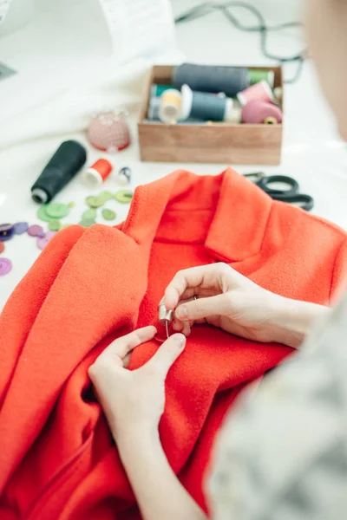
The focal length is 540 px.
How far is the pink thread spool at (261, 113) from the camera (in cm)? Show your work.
Opposite edges: (241, 112), (281, 112)
Real size ~ 8.0 cm
Size in the image = 281 - 241 = 40 px
Depth = focal length * real size / size in the image = 540 * 8.0 / 40 = 108.0 cm
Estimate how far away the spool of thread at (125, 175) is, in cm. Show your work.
Opposite edges: (124, 166), (124, 184)
Real size ~ 3.4 cm
Size in the image = 184 - 166 = 18 px
Depth = focal length * real size / size in the image = 540 * 3.4 / 18 = 102.0 cm
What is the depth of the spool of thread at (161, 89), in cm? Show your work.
Opposite edges: (151, 87), (174, 88)
Real size ~ 5.1 cm
Size in the image = sqrt((174 - 151)**2 + (88 - 87)**2) = 23 px
Depth = focal length * real size / size in the image = 540 * 5.1 / 23 = 119.7 cm
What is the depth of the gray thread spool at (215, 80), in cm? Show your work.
Opposite edges: (172, 76), (249, 83)
Real size ~ 16.5 cm
Size in the image = sqrt((249 - 172)**2 + (83 - 76)**2) = 77 px
Depth = focal length * real size / size in the image = 540 * 16.5 / 77 = 115.7 cm
